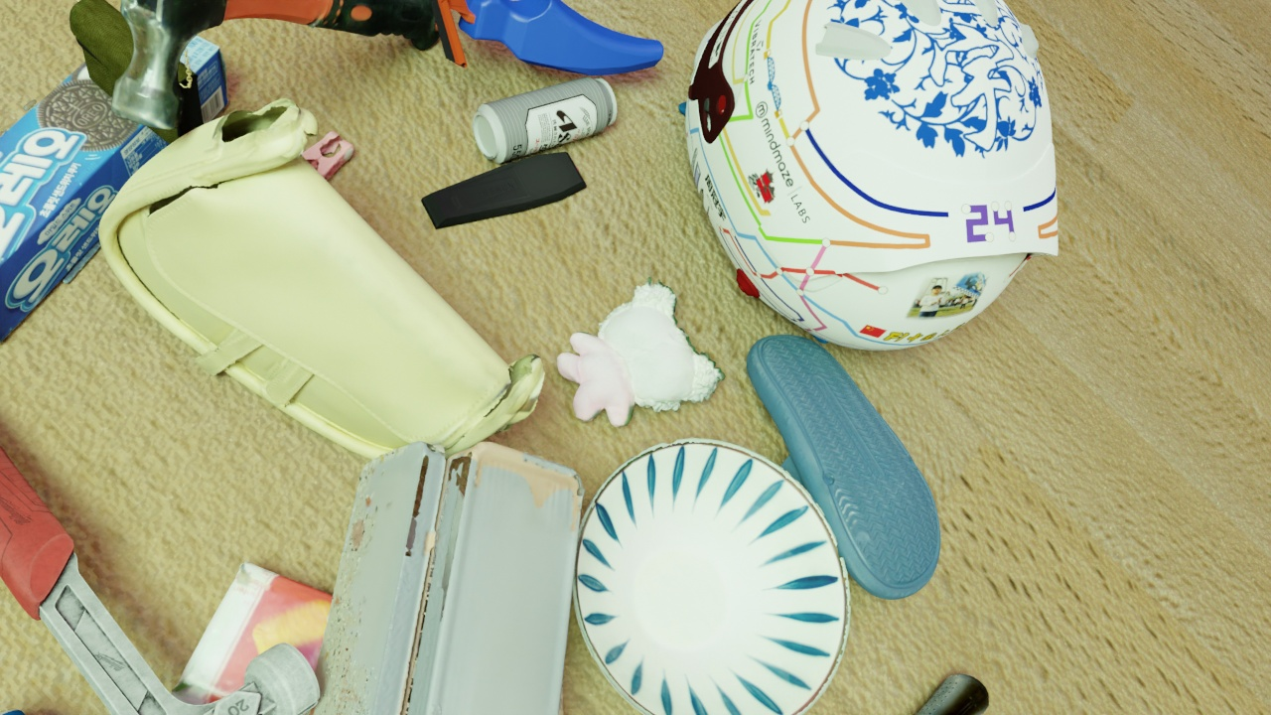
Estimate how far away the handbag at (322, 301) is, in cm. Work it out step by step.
Edges: (167, 144), (456, 453)
Real size across the line of sight ≈ 23.7 cm
Size in pixels = √((456 - 167)² + (453 - 144)²) = 423 px
Focal length ≈ 910 px
Distance from the camera = focal length × real size / size in pixels = 910 × 23.7 / 423 = 51.0 cm
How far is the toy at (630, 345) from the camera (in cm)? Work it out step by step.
Edges: (572, 407), (687, 338)
Real size across the line of sight ≈ 9.3 cm
Size in pixels = √((687 - 572)² + (407 - 338)²) = 134 px
Distance from the camera = focal length × real size / size in pixels = 910 × 9.3 / 134 = 63.2 cm
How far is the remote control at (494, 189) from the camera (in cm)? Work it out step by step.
Edges: (428, 214), (577, 168)
Real size across the line of sight ≈ 11.5 cm
Size in pixels = √((577 - 428)² + (214 - 168)²) = 156 px
Distance from the camera = focal length × real size / size in pixels = 910 × 11.5 / 156 = 67.1 cm
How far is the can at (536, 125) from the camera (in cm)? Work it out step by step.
Edges: (475, 138), (616, 100)
Real size across the line of sight ≈ 11.1 cm
Size in pixels = √((616 - 475)² + (138 - 100)²) = 146 px
Distance from the camera = focal length × real size / size in pixels = 910 × 11.1 / 146 = 69.2 cm
